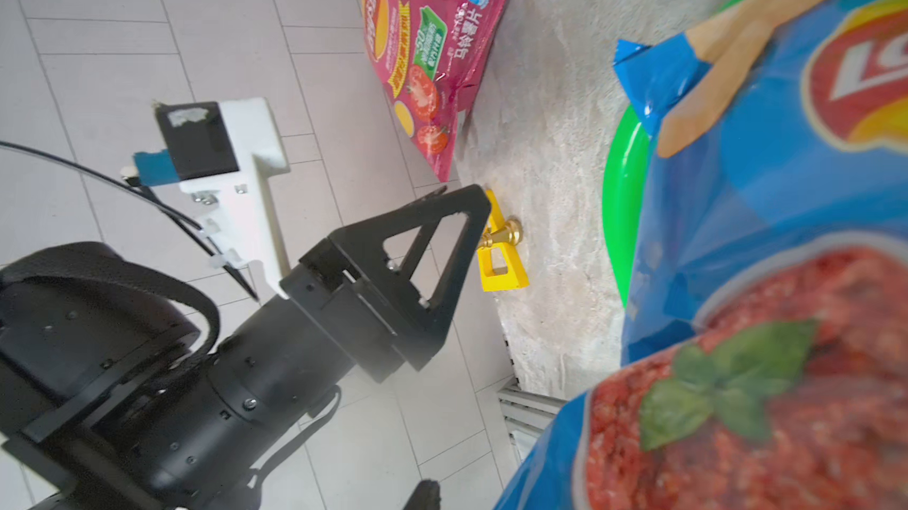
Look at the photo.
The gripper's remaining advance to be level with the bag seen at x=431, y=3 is 0.361 m.
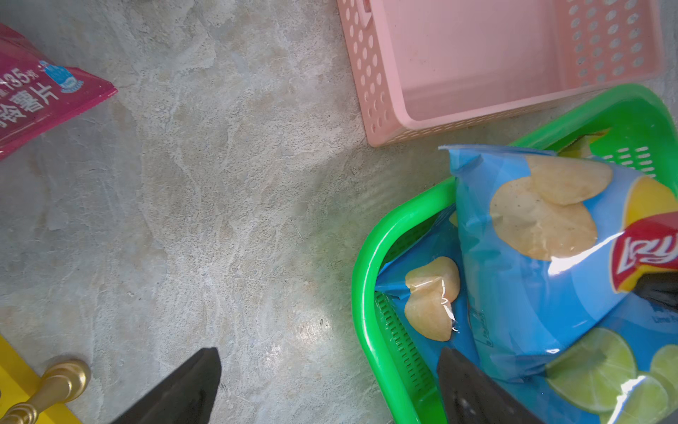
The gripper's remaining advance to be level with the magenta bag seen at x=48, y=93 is 0.113 m.
